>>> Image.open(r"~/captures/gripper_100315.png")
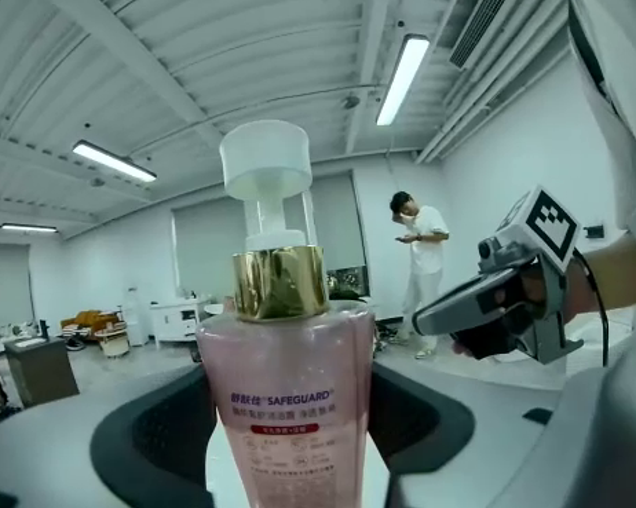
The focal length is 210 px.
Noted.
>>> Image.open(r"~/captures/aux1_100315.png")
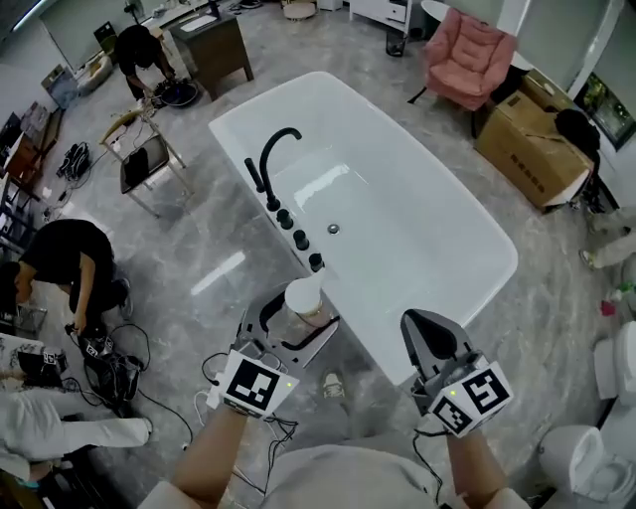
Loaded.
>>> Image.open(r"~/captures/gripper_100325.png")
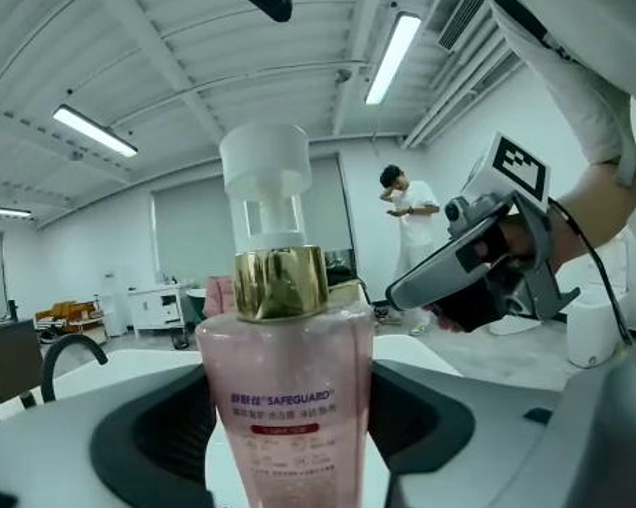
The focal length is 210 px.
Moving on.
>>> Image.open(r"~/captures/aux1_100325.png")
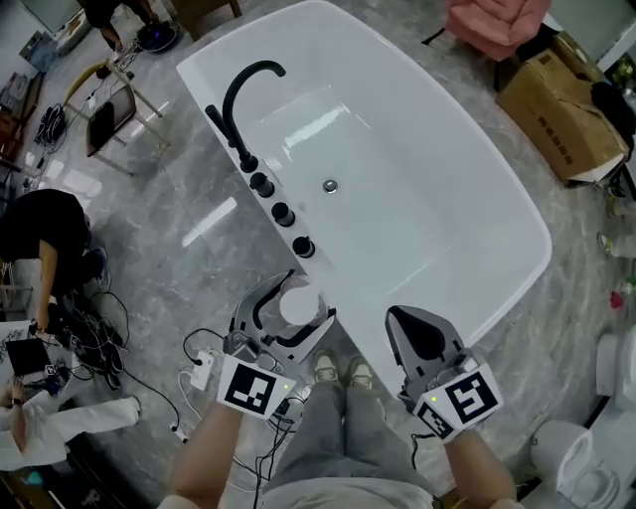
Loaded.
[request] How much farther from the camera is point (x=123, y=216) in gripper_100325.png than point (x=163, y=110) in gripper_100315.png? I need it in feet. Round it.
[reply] 4
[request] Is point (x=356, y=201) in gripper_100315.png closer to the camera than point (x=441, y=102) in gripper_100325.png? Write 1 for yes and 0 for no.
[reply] 0
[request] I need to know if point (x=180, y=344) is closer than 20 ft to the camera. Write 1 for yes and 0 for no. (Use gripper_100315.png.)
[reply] 1
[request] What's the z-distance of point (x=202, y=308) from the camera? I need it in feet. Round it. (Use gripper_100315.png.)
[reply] 10
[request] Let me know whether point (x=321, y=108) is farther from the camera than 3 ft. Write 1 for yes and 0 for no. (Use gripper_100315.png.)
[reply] 1
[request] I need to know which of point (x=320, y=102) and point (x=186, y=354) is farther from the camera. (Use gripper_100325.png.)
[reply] point (x=320, y=102)
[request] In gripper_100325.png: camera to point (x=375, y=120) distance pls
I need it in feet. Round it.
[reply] 10
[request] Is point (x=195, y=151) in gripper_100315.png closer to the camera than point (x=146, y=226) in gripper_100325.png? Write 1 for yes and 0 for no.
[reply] 1
